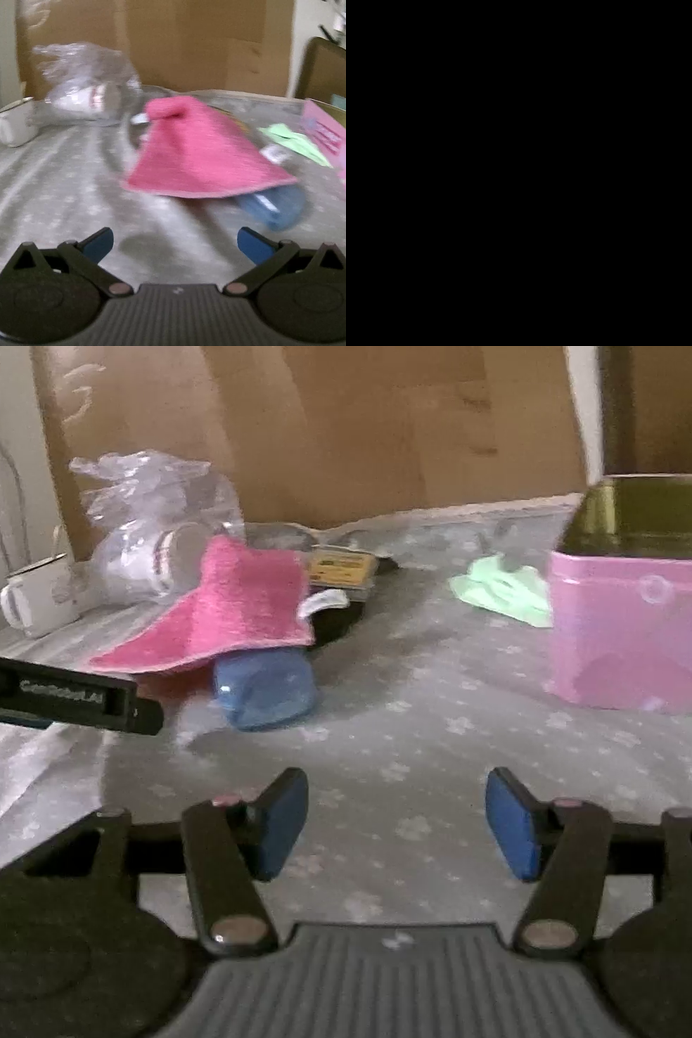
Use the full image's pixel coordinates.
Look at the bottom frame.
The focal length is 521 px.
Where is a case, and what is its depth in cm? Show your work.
Position in the image: (265, 686)
Opposite edges: (212, 696), (315, 683)
Apparent size = √((315 − 212)² + (696 − 683)²) = 104 px
True size ≈ 5.1 cm
Distance from the camera = focal length × true size / apparent size = 521 × 5.1 / 104 = 25.5 cm
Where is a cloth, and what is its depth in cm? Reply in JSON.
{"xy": [223, 620], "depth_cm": 28.1}
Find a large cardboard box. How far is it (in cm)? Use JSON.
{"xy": [308, 366], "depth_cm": 50.1}
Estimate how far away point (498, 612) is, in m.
0.330
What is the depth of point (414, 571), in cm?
46.1
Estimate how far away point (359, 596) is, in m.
0.365
